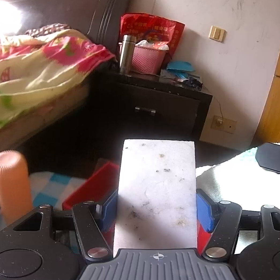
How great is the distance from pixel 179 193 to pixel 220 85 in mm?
1197

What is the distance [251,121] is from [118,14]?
1.077m

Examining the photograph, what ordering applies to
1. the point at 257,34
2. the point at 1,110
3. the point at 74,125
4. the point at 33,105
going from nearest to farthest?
the point at 1,110, the point at 33,105, the point at 74,125, the point at 257,34

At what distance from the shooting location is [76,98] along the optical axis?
801 millimetres

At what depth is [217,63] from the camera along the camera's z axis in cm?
110.6

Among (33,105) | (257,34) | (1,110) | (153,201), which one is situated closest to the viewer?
(153,201)

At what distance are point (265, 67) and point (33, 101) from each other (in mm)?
1263

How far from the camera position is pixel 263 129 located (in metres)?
1.091

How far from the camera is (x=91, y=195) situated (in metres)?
0.433

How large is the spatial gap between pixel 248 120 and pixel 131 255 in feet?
4.436

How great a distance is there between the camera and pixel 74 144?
875mm

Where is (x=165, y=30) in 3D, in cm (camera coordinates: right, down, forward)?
(13.3, -64.0, 103.7)

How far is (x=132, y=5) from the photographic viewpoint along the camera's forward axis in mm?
1056

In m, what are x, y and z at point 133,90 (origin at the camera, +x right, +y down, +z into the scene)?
(-0.032, -0.220, 0.869)

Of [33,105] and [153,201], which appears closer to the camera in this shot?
[153,201]

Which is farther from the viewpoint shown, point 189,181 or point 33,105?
point 33,105

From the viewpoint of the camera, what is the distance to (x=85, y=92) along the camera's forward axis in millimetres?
877

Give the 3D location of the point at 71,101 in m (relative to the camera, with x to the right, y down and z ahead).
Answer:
(-0.276, -0.153, 0.763)

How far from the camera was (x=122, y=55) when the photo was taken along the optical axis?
2.959 feet

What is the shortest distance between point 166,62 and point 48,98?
0.760 metres

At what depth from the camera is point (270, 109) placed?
3.371ft

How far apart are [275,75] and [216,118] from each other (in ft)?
1.652

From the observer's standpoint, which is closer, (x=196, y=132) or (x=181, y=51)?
(x=196, y=132)
